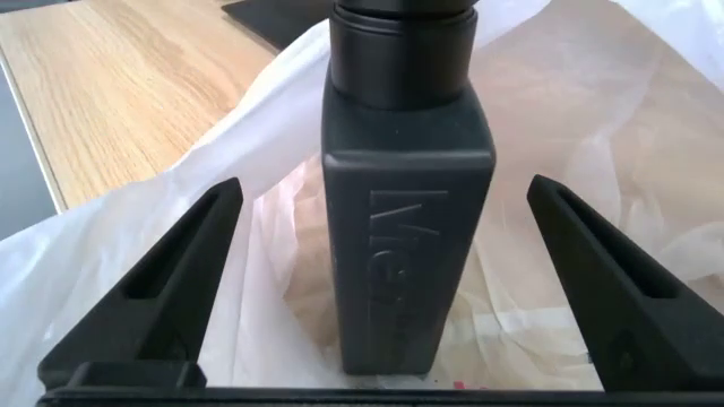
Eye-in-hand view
Input: Which one is deeper in the image, the spot at (604,259) or the spot at (591,166)?
Output: spot at (591,166)
Input: The spot at (137,173) nearer to the lens than the spot at (391,287)?
Output: no
Input: Give me the range from the camera to the spot at (531,355). Measure in inches.
Output: 5.1
